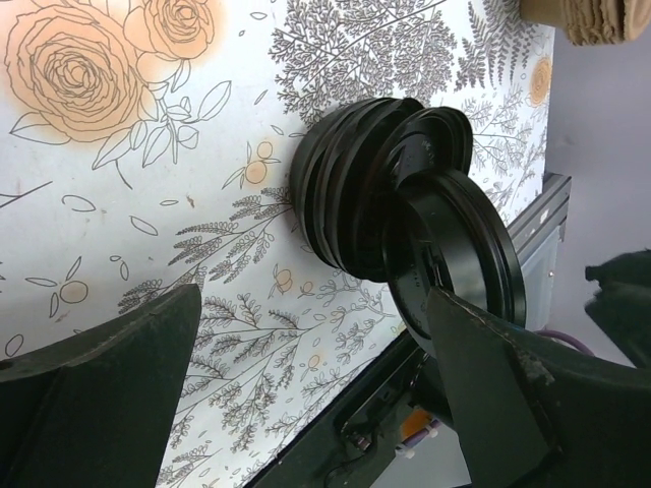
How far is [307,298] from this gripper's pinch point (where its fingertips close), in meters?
0.084

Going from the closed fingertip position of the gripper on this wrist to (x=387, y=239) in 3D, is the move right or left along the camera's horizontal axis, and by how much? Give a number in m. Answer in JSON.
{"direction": "right", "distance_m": 0.033}

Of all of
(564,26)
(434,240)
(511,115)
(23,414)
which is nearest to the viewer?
(23,414)

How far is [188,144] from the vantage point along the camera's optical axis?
16.0cm

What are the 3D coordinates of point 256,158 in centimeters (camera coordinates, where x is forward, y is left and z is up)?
(18.3, 2.8, 4.1)

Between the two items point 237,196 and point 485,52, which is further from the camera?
point 485,52

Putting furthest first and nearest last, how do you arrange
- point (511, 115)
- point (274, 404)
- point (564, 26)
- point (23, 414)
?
point (511, 115) → point (564, 26) → point (274, 404) → point (23, 414)

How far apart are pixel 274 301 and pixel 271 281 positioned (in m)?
0.013

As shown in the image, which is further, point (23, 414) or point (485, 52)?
point (485, 52)

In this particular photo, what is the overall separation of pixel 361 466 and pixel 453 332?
260 mm

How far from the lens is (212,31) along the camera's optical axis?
0.503 ft

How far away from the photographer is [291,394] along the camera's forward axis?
248 mm

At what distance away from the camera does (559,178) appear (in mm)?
462

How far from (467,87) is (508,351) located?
24.3 centimetres

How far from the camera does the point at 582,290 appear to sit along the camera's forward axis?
0.530 meters

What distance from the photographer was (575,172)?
454 mm

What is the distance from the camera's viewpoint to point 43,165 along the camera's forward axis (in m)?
0.130

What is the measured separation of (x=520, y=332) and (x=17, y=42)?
163 millimetres

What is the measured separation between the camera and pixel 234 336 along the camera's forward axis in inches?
8.07

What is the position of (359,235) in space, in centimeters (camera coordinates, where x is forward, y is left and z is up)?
(17.6, -1.9, 0.5)

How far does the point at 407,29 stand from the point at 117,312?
0.684 feet

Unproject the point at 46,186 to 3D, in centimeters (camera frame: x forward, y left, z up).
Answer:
(13.2, 9.1, 2.1)

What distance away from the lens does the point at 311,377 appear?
257mm

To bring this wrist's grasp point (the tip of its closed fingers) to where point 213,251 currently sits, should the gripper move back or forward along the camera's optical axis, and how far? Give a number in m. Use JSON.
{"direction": "forward", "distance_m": 0.033}

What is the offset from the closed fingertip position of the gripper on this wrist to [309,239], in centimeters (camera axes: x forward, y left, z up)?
(5.0, 0.3, 2.2)

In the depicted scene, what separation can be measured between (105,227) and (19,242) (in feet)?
0.088

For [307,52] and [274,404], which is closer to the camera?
[307,52]
